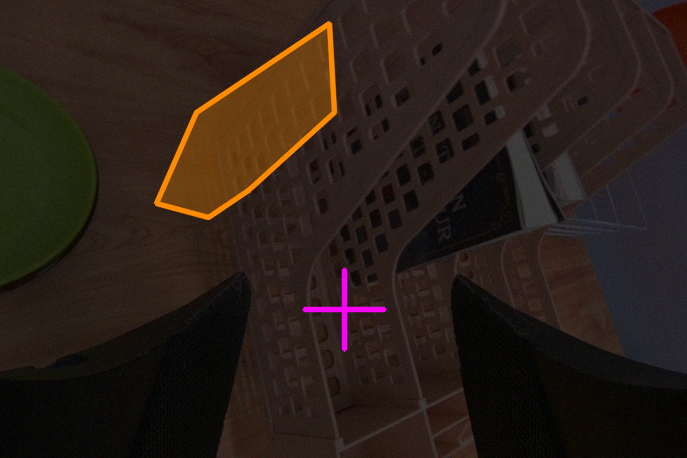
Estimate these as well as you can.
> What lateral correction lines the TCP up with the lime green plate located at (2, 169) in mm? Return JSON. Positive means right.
{"right_mm": -218}
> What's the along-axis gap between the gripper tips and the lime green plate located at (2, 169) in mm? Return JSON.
{"estimate_mm": 111}
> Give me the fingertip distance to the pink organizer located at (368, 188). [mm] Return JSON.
{"estimate_mm": 84}
